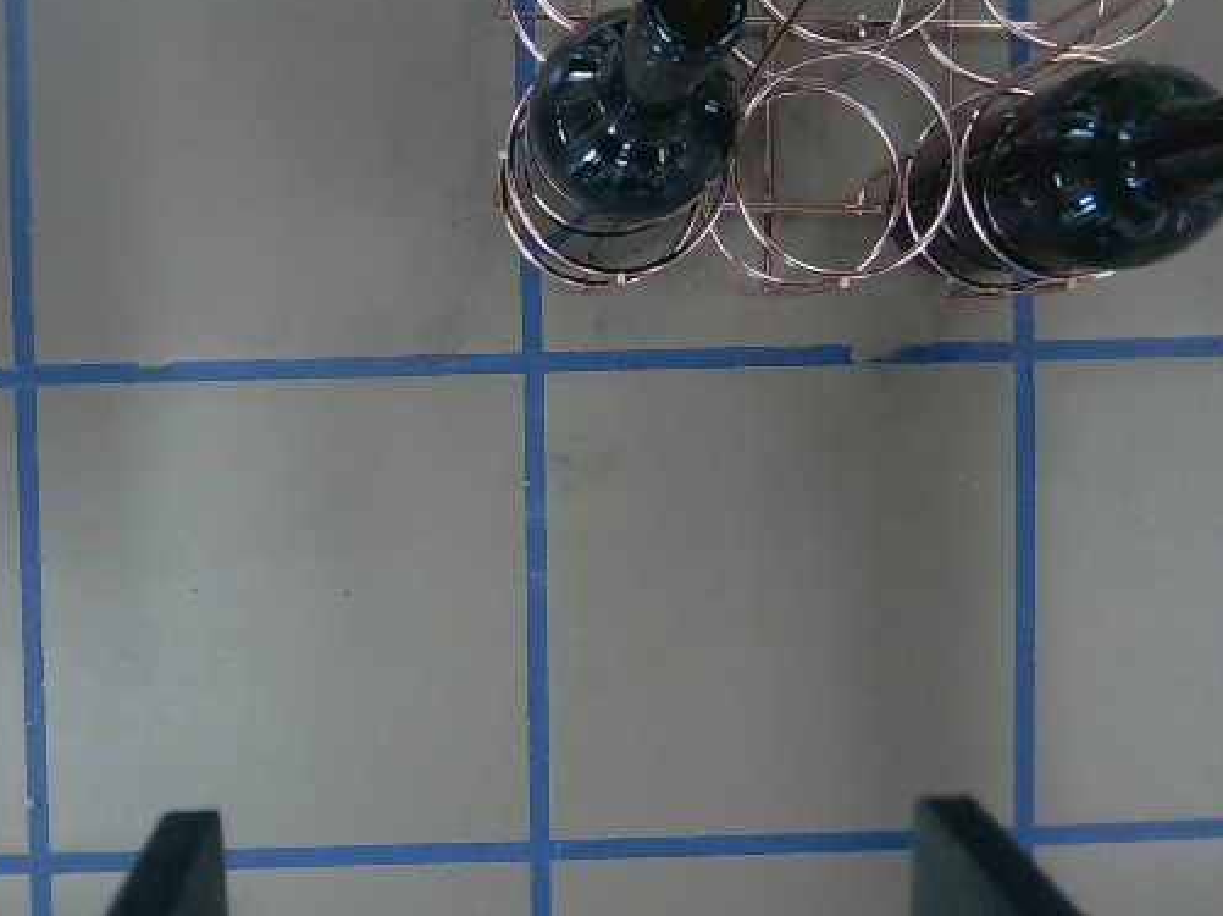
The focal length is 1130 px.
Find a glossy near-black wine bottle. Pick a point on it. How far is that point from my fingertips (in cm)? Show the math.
Where the fingertips would meet: pixel (562, 829), depth ~ 16.0 cm
Glossy near-black wine bottle: pixel (635, 94), depth ~ 33.9 cm
Ahead = object depth - fingertip depth = 33.9 - 16.0 = 17.9 cm
Right of the fingertips ~ 3.4 cm
Down from the fingertips ~ -15.4 cm
Distance = sqrt(ahead**2 + right**2 + down**2) = sqrt(17.9**2 + 3.4**2 + (-15.4)**2) = 23.9 cm
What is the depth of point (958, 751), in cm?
55.1
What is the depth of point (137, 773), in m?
0.549
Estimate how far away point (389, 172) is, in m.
0.539
